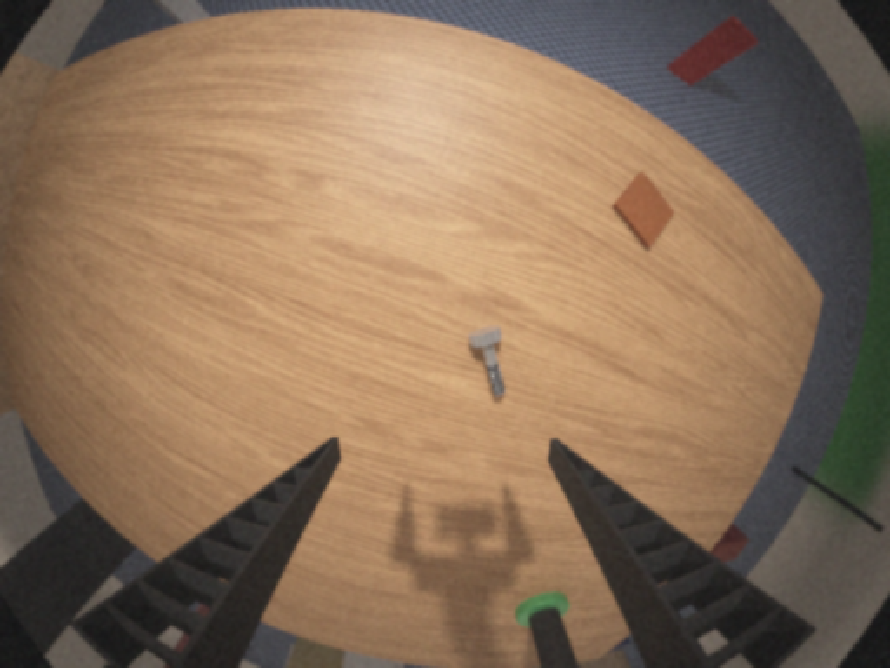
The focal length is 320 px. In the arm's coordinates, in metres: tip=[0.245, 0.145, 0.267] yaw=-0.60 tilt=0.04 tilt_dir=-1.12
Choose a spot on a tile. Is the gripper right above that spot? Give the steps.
Tile: at (644, 209)
Where the gripper would land: (439, 353)
Error right in the picture ≈ 0.208 m
Error up in the picture ≈ 0.148 m
Picture right, in the arm's axes = (cos(yaw), sin(yaw)) = (cos(-0.60), sin(-0.60)) = (0.825, -0.565)
Picture up, in the arm's axes = (-sin(yaw), cos(yaw)) = (0.565, 0.825)
Move = error right × picture right + error up × picture up = 0.208 × (0.825, -0.565) + 0.148 × (0.565, 0.825) = (0.255, 0.005) m
Goal = tip + move = (0.245, 0.145) + (0.255, 0.005) = (0.500, 0.150) m
Length of the move = √(0.255² + 0.005²) = 0.255 m
Lined up (within 0.02 m)? 0.255 ≥ 0.02, so no
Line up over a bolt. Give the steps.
Bolt: at (489, 354)
Where the gripper would land: (439, 353)
Error right in the picture ≈ 0.043 m
Error up in the picture ≈ 0.004 m
Picture right, in the arm's axes = (cos(yaw), sin(yaw)) = (cos(-0.60), sin(-0.60)) = (0.825, -0.565)
Picture up, in the arm's axes = (-sin(yaw), cos(yaw)) = (0.565, 0.825)
Move = error right × picture right + error up × picture up = 0.043 × (0.825, -0.565) + 0.004 × (0.565, 0.825) = (0.038, -0.021) m
Goal = tip + move = (0.245, 0.145) + (0.038, -0.021) = (0.283, 0.124) m
Length of the move = √(0.038² + (-0.021)²) = 0.043 m
Already lined up (within 0.02 m)? 0.043 ≥ 0.02, so no
